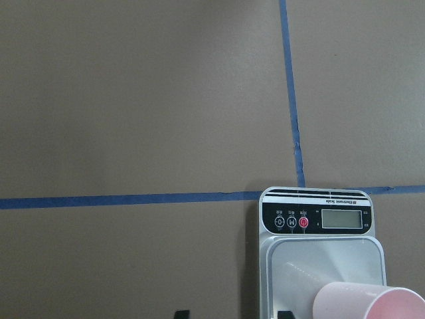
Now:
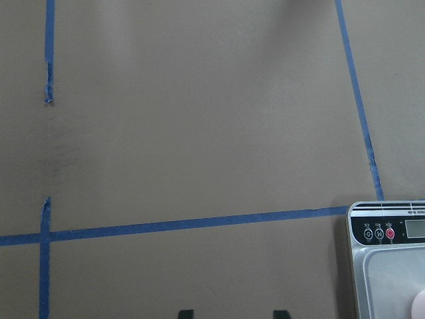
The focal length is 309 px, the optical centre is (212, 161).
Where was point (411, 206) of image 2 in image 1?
[330, 194]
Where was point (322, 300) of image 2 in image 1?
[224, 290]
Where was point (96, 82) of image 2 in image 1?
out of view
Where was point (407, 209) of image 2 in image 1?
[325, 198]
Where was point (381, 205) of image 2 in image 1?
[297, 192]
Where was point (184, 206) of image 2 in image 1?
[75, 181]
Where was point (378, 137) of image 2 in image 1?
[307, 120]
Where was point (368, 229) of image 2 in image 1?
[280, 217]
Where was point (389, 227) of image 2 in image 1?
[303, 216]
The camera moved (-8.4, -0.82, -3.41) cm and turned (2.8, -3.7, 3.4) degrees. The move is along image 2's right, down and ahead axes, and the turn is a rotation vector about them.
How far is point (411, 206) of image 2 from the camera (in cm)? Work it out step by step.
Match in image 1: (330, 194)
Lens distortion: small
Corrected for the turn = (330, 194) rotated by (-2.8, 3.7, -3.4) degrees = (357, 203)
Disparity in x = 357 - 411 = -54 px
Pixels from centre = 357 - 212 = 145 px
Depth = (focal length × move right - pixels from centre × move ahead) / disparity = (309 × (-8.4) - 145 × (-3.41)) / (-54) = (-2595.6 - (-494.45)) / (-54) = -2101.15 / (-54) = 38.9 cm
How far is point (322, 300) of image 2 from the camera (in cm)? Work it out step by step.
Match in image 1: (224, 290)
Lens distortion: small
Corrected for the turn = (224, 290) rotated by (-2.8, 3.7, -3.4) degrees = (253, 307)
Disparity in x = 253 - 322 = -69 px
Pixels from centre = 253 - 212 = 41 px
Depth = (focal length × move right - pixels from centre × move ahead) / disparity = (309 × (-8.4) - 41 × (-3.41)) / (-69) = (-2595.6 - (-139.81)) / (-69) = -2455.79 / (-69) = 35.6 cm
